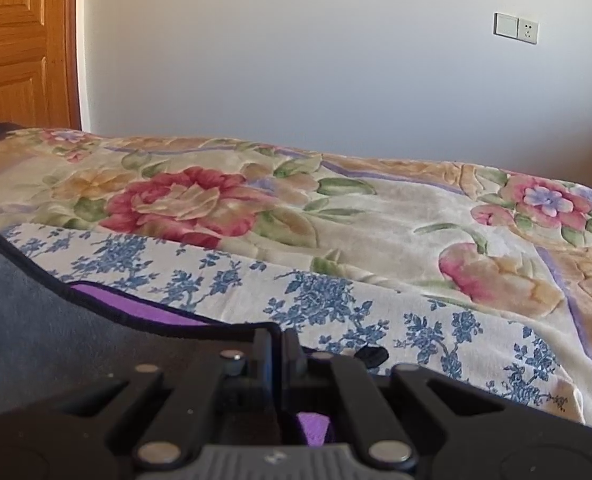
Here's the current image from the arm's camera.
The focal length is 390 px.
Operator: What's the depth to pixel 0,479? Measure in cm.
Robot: Around 4 centimeters.
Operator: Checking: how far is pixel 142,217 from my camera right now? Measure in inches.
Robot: Around 20 inches.
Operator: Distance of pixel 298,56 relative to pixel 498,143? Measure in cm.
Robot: Around 81 centimeters.
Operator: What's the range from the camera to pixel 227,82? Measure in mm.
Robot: Around 1472 millimeters.
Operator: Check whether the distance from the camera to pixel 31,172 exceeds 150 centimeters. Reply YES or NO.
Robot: NO.
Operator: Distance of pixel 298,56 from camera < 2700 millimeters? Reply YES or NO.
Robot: YES.
